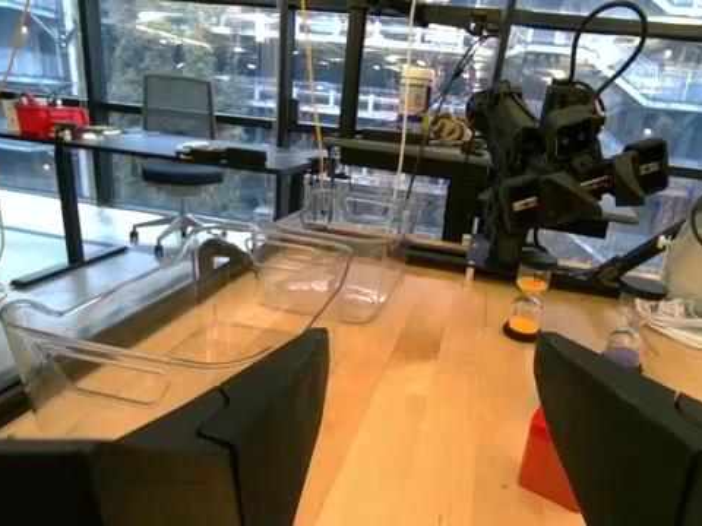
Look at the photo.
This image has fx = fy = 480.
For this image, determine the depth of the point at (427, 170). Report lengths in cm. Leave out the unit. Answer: 117.8
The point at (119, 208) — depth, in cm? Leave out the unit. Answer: 387.3
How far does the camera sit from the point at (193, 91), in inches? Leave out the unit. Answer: 132.2
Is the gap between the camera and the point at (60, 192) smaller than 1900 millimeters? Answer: no
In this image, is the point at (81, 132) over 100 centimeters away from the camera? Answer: yes
